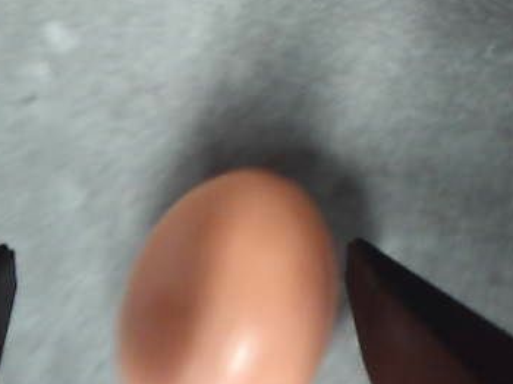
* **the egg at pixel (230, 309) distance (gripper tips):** 1.2 centimetres
